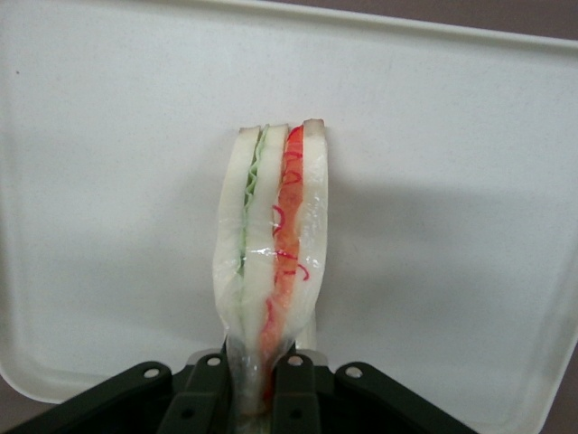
Please tell me the depth of pixel (500, 367) as seen from the camera. Don't use digits.
=> Twenty-four centimetres
How far off is pixel (233, 373) from whoever took this picture? Don't use digits.
=> Twelve centimetres
What's the 3D distance pixel (233, 373) to pixel (558, 185)? Don't use digits.
=> Twenty-one centimetres
distance from camera to pixel (345, 180)? Don't use digits.
=> Twenty-one centimetres
what is distance of pixel (558, 185) to the camera
Don't use digits.
=> Twenty centimetres
From this vantage point, how far off is pixel (553, 50)? Don't use digits.
=> Nineteen centimetres
Tell me how far into the scene pixel (166, 360) sits, measured from the camera. Don't use digits.
=> Twenty-five centimetres
Is pixel (78, 70) more than 12 centimetres from where the picture was taken? Reply YES or NO.
=> YES
